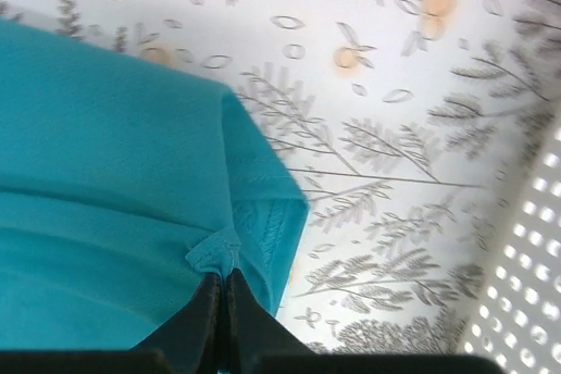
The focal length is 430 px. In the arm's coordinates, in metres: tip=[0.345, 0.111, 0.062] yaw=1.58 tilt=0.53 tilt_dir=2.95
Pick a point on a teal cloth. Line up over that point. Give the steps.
Teal cloth: at (67, 181)
Where the gripper would land: (213, 227)
Offset right in the image ≈ -0.058 m
Offset up in the image ≈ 0.028 m
Image right, in the arm's axes = (cos(yaw), sin(yaw)) = (cos(1.58), sin(1.58)) = (-0.009, 1.000)
Image up, in the arm's axes = (-sin(yaw), cos(yaw)) = (-1.000, -0.009)
Move = offset right · image right + offset up · image up = -0.058 · (-0.009, 1.000) + 0.028 · (-1.000, -0.009) = (-0.027, -0.058) m
Goal = tip + move = (0.345, 0.111) + (-0.027, -0.058) = (0.318, 0.053) m
Distance to move = √((-0.027)² + (-0.058)²) = 0.064 m
Already lined up (within 0.02 m)? 0.064 ≥ 0.02, so no
